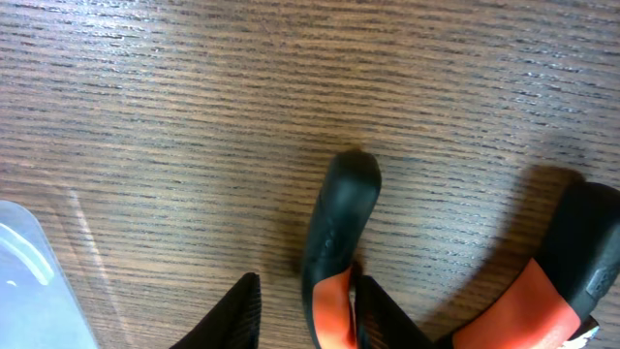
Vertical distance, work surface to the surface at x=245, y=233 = 0 inches
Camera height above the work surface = 3 inches
